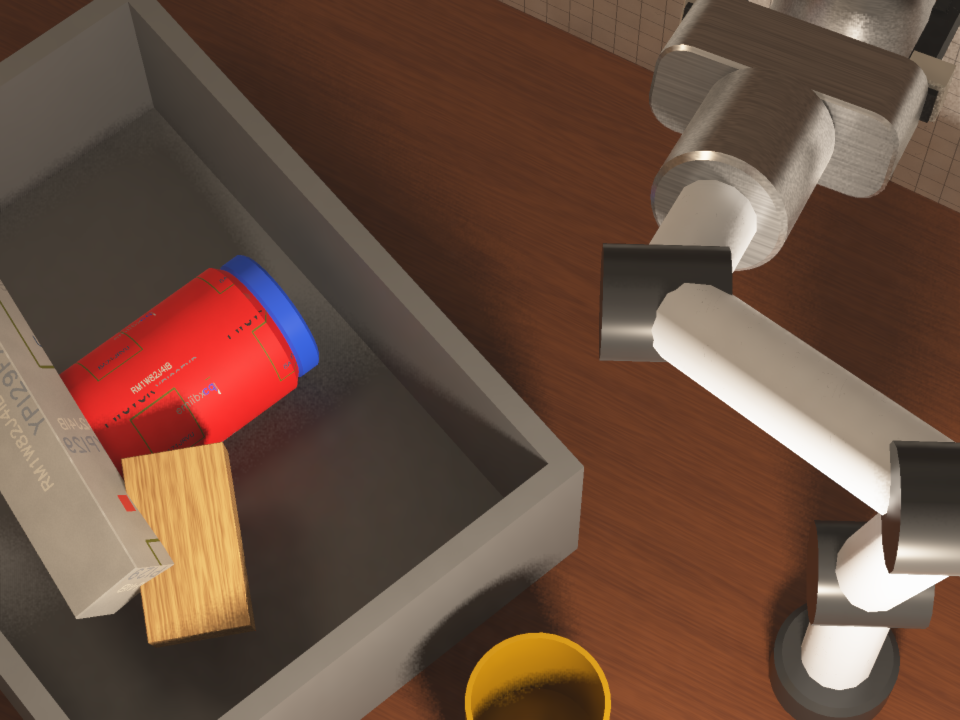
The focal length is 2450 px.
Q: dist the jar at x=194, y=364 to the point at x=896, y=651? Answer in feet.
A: 1.4 ft.
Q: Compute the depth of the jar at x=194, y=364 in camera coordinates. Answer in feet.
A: 4.4 ft.
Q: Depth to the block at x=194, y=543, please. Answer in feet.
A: 4.2 ft.
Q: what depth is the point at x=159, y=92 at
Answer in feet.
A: 4.8 ft.
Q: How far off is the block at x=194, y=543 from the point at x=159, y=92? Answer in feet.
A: 1.0 ft.
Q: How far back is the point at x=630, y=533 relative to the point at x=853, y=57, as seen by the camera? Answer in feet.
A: 0.6 ft.
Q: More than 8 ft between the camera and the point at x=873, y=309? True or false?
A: False.
